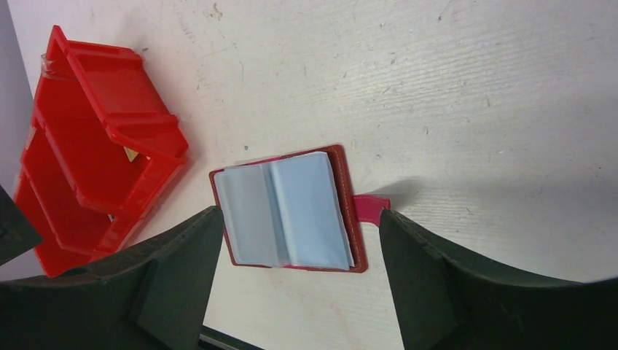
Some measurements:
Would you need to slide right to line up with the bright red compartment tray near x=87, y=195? no
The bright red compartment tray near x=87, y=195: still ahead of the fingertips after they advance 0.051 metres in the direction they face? yes
